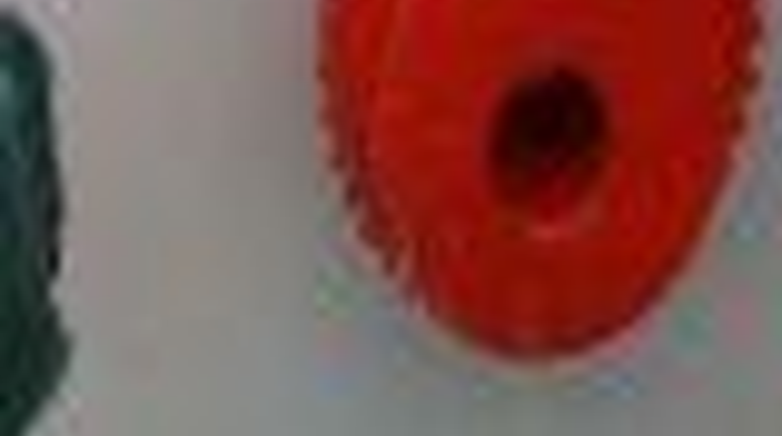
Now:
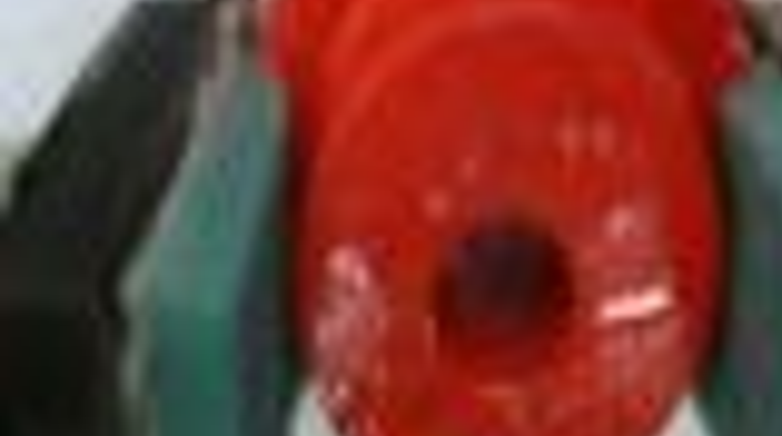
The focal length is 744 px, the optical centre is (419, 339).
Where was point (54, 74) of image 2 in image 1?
out of view
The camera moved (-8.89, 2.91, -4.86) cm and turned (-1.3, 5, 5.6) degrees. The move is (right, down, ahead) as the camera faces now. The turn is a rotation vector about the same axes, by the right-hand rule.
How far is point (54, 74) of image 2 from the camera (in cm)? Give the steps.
Same point in image 1: out of view, so can't triangulate
Depth ~ 32.5 cm
